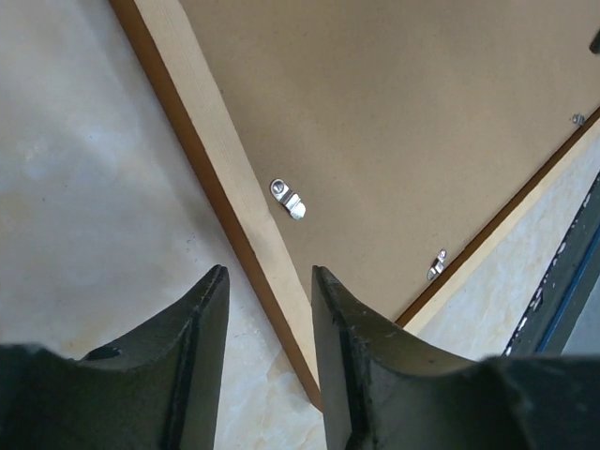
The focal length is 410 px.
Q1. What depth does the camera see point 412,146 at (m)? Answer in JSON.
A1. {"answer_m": 0.237}

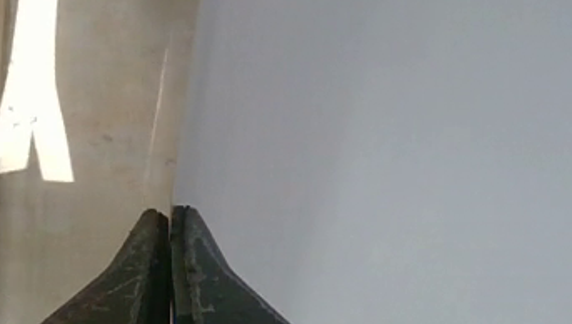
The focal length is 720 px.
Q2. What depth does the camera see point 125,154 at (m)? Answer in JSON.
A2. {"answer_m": 0.237}

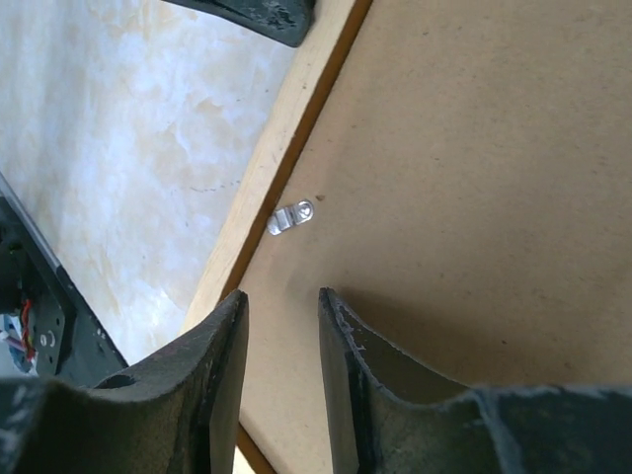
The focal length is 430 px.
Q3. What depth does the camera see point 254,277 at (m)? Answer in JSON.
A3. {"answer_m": 0.177}

